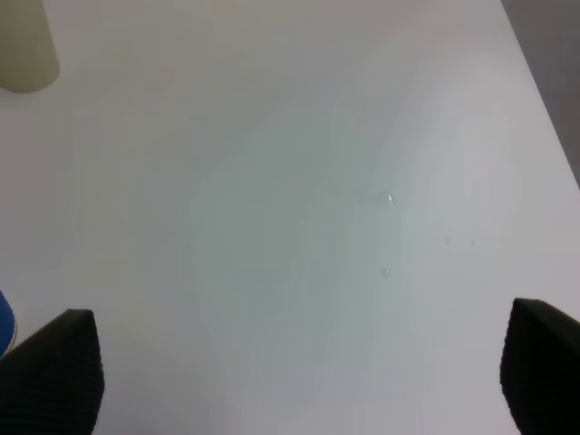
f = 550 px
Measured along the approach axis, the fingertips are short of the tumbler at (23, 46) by 36 centimetres.
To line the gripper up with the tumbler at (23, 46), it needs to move 20 centimetres to the left.
